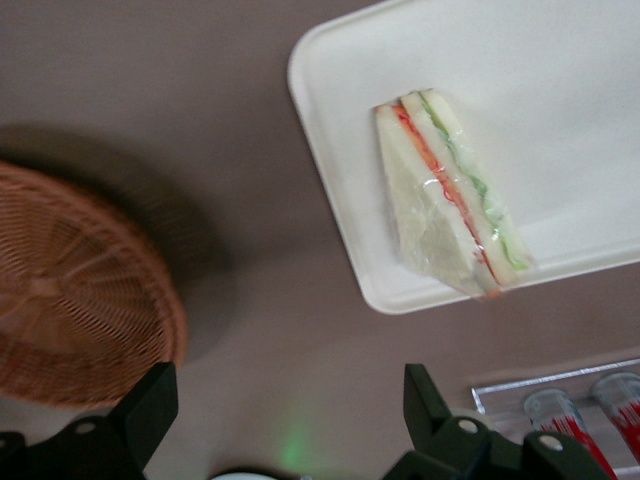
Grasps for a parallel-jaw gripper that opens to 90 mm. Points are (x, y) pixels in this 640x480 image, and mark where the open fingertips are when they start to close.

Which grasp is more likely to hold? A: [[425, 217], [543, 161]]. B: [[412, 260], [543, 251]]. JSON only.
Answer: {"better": "B", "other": "slips"}

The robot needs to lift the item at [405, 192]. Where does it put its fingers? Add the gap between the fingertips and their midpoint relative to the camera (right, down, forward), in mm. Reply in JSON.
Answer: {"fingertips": [[426, 272], [547, 248]], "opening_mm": 81, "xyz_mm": [112, 11, 265]}

